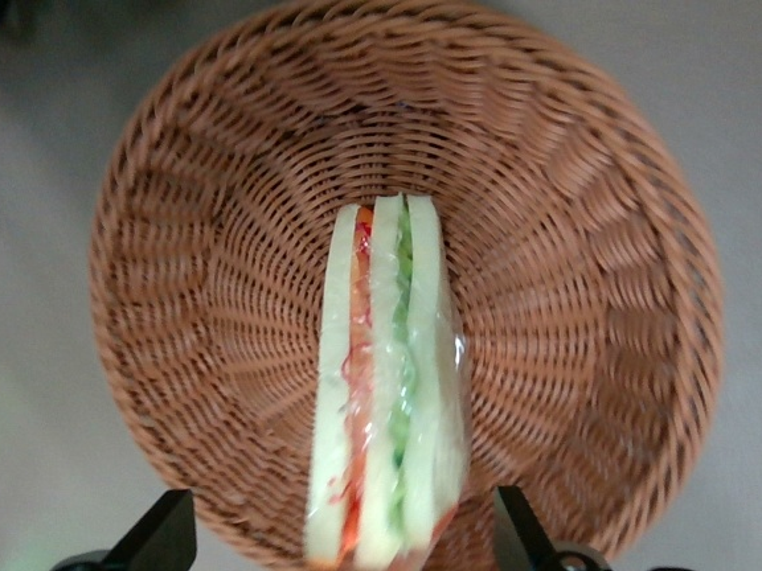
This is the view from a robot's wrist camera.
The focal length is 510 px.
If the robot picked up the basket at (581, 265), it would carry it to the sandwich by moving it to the left in the frame.
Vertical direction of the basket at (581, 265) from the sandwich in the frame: up
